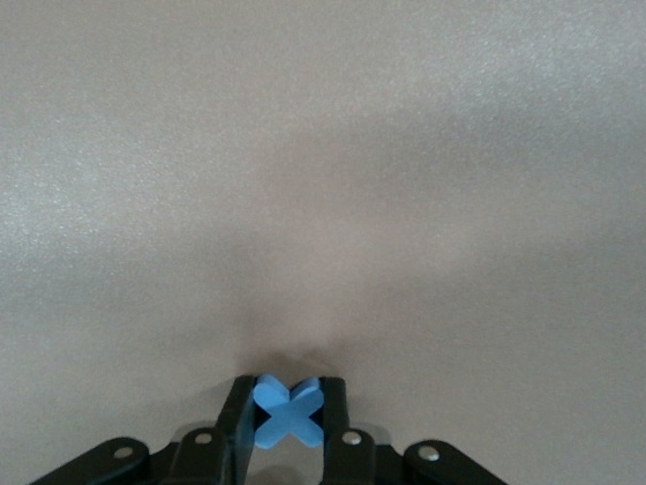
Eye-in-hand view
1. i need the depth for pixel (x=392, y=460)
roughly 11.6 centimetres
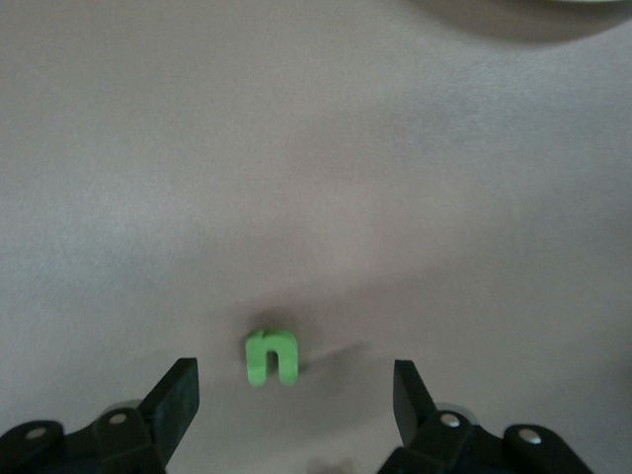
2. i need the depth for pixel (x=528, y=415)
roughly 18.5 centimetres
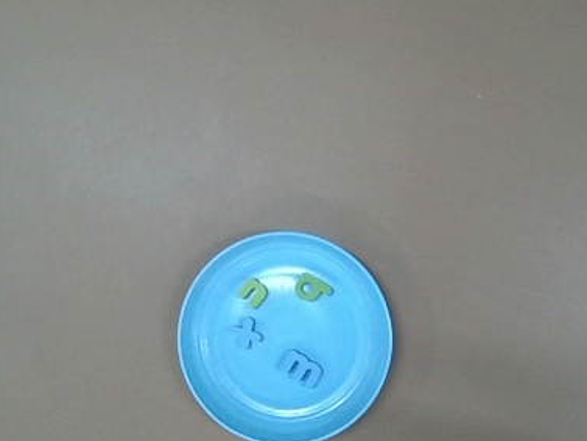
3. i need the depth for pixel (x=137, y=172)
roughly 60.2 centimetres
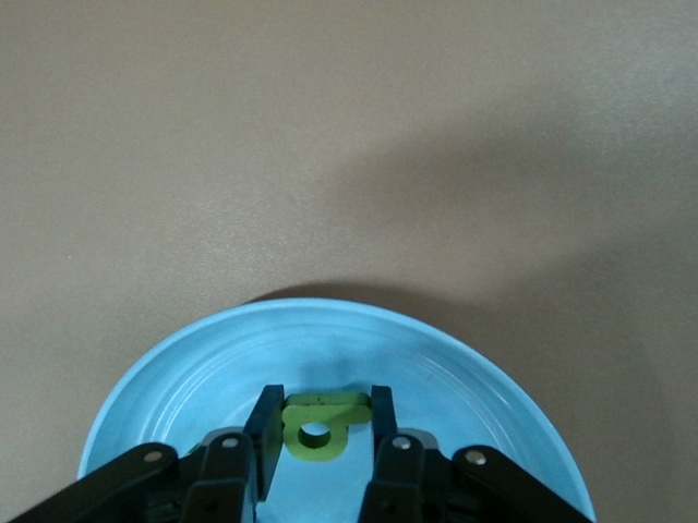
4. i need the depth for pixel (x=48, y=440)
roughly 20.0 centimetres
